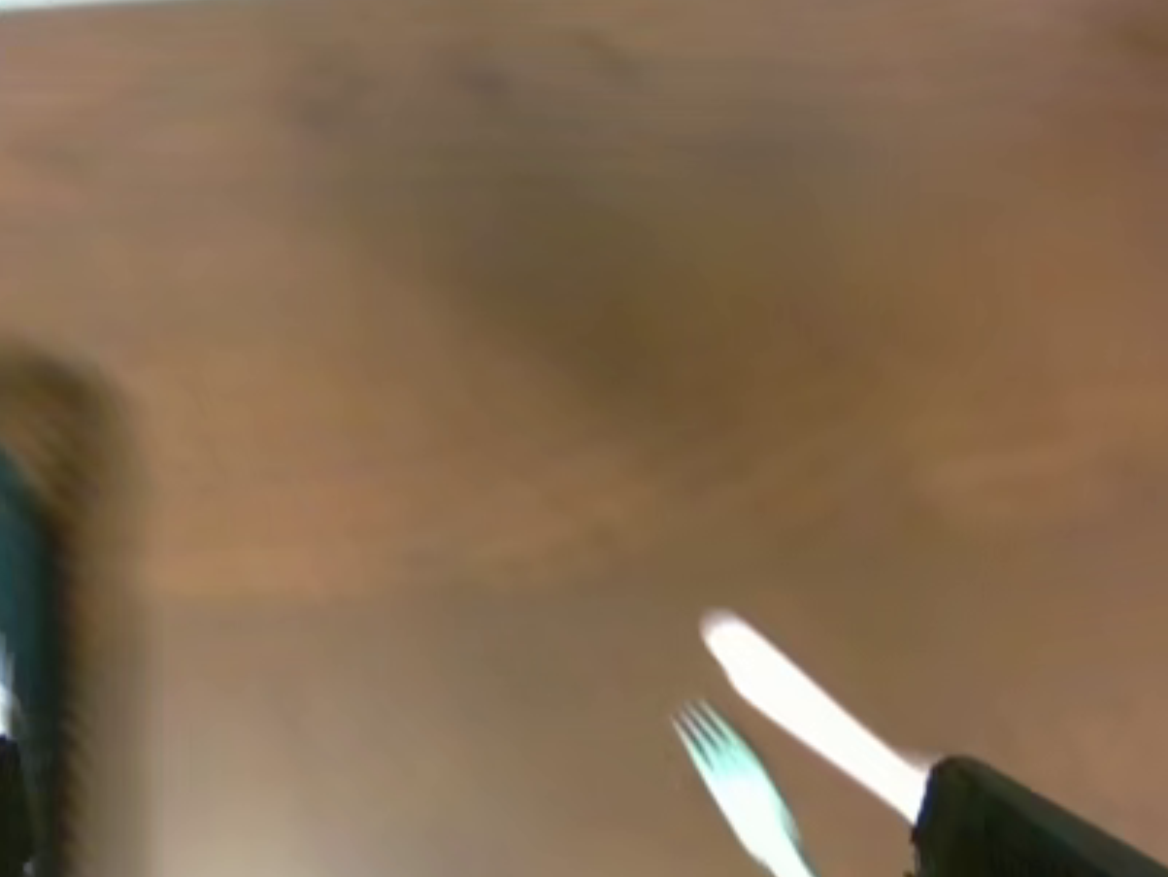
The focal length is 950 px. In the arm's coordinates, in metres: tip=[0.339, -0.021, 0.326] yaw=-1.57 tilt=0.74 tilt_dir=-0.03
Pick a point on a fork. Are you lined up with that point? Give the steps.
Fork: pixel (726, 764)
Spot straight below the gripper: (445, 784)
Gap right in the picture: about 0.126 m
Gap up in the picture: about 0.010 m
Picture right, in the arm's axes = (cos(yaw), sin(yaw)) = (cos(-1.57), sin(-1.57)) = (0.001, -1.000)
Picture up, in the arm's axes = (-sin(yaw), cos(yaw)) = (1.000, 0.001)
Move = gap right * picture right + gap up * picture up = 0.126 * (0.001, -1.000) + 0.010 * (1.000, 0.001) = (0.010, -0.126) m
Target = tip + move = (0.339, -0.021) + (0.010, -0.126) = (0.349, -0.147) m
Distance to move = sqrt(0.010^2 + (-0.126)^2) = 0.126 m
Lined up (within 0.02 m)? 0.126 >= 0.02, so no
